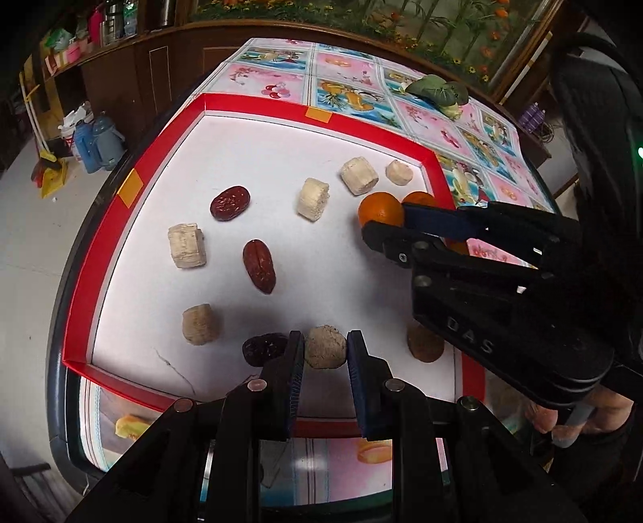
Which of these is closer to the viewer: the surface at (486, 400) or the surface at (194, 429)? the surface at (194, 429)
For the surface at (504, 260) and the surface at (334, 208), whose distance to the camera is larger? the surface at (504, 260)
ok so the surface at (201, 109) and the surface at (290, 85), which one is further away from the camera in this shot the surface at (290, 85)
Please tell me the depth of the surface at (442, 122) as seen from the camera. ~14.4 in
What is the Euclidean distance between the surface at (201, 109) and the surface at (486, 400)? ~15.0 in
